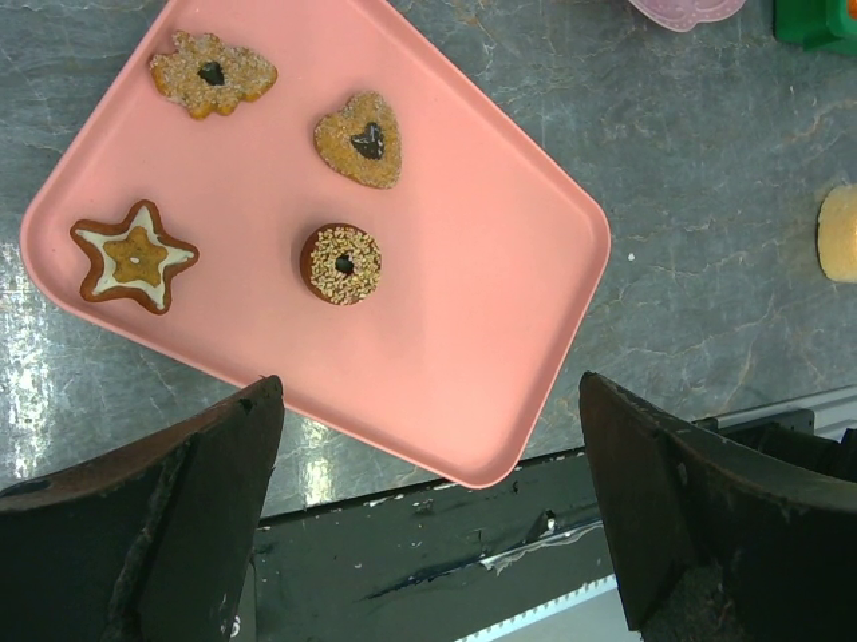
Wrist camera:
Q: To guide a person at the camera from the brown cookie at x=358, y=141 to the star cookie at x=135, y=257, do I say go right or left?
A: Left
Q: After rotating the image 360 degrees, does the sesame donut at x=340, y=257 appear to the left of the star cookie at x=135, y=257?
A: No
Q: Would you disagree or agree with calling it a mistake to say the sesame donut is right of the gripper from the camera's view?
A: Agree
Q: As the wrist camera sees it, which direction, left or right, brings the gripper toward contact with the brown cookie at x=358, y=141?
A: Left
